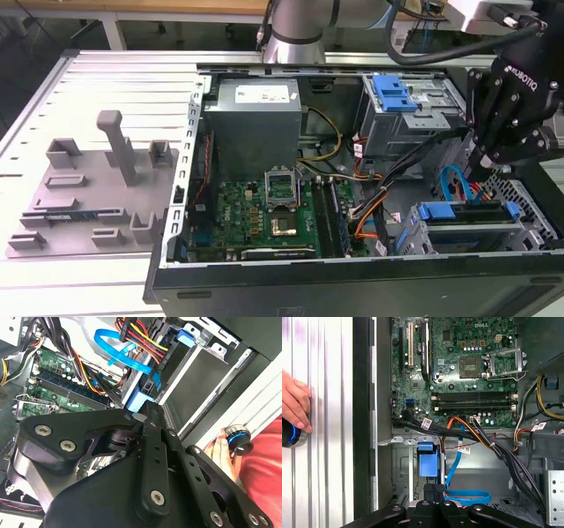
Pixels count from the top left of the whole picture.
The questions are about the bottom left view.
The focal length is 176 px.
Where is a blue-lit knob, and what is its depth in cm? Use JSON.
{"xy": [237, 440], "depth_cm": 41.6}
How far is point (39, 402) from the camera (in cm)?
34.2
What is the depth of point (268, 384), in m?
0.379
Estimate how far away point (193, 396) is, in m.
0.255
